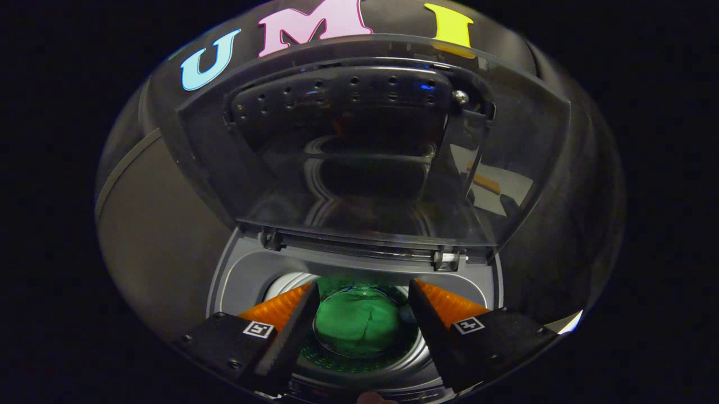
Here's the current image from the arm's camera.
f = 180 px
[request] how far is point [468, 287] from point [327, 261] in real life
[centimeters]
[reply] ~17.9 cm
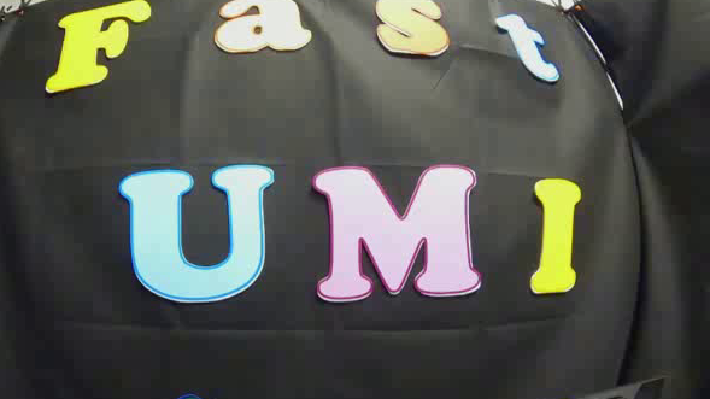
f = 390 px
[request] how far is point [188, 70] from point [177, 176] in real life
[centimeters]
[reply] ~30.2 cm
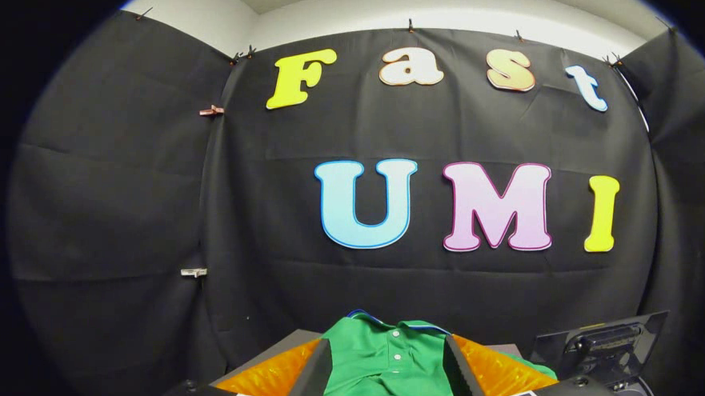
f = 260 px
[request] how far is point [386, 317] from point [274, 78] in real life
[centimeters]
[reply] ~113.8 cm
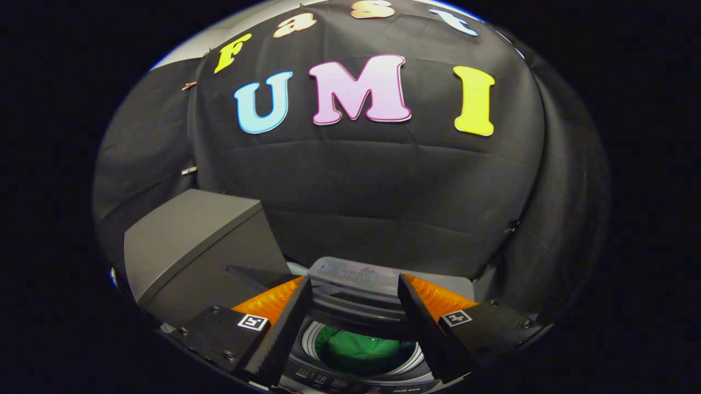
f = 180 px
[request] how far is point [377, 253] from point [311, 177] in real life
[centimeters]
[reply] ~55.3 cm
